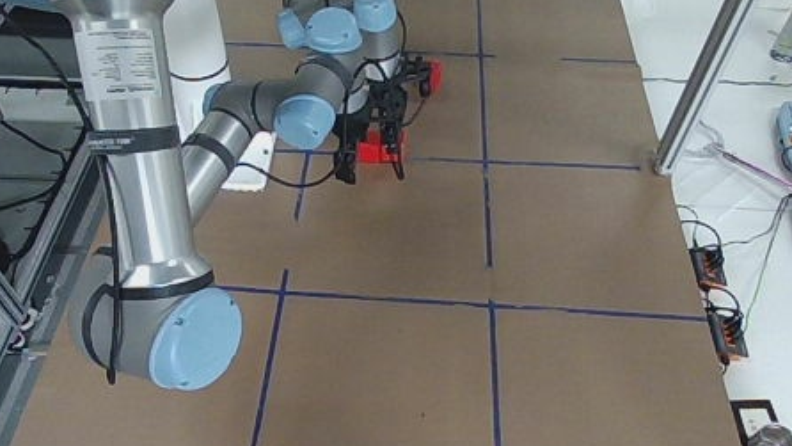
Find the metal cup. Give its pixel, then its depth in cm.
(771, 443), 108.9 cm
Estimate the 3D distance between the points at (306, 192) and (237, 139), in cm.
47.0
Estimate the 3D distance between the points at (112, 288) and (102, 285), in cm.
7.9
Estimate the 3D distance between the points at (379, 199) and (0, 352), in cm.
139.1
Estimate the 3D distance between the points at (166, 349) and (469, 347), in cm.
63.8
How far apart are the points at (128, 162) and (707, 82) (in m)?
1.099
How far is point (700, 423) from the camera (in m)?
1.095
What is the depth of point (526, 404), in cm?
112.0
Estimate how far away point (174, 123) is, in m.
0.670
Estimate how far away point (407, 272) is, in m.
1.281
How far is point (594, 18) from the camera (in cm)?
179.5
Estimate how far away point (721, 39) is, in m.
1.178
